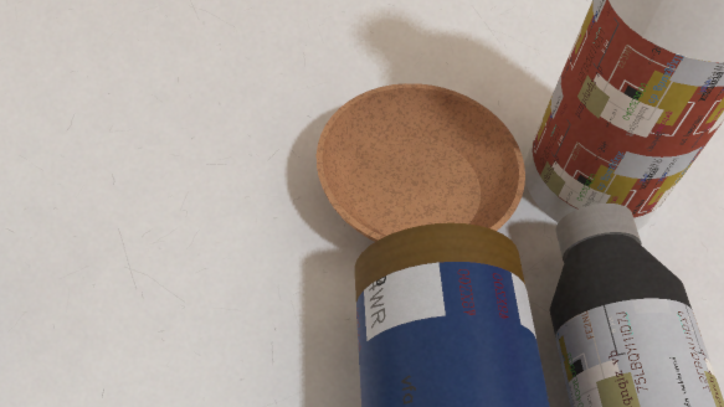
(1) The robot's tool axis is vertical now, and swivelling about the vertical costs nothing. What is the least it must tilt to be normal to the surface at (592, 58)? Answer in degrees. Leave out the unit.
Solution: 90
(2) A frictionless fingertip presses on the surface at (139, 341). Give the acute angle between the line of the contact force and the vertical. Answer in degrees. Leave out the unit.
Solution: 0
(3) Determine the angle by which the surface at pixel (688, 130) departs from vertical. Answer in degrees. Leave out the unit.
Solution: 0
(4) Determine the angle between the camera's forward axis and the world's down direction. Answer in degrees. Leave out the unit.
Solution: 34
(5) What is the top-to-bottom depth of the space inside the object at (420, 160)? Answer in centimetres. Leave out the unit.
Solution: 2
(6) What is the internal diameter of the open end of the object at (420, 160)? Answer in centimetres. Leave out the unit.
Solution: 8
